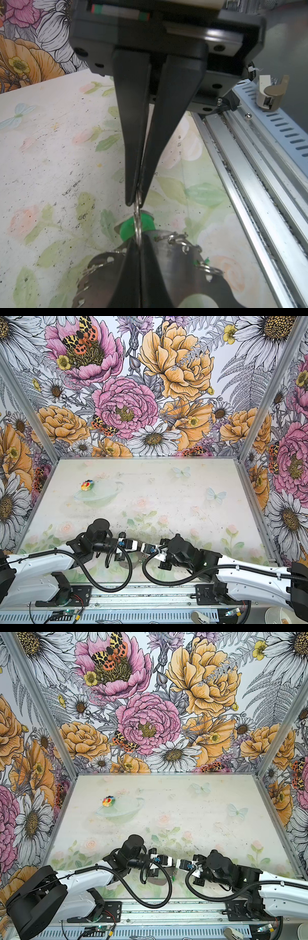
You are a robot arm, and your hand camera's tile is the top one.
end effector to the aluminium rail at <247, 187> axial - 10.7cm
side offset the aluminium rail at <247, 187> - 13.3cm to the right
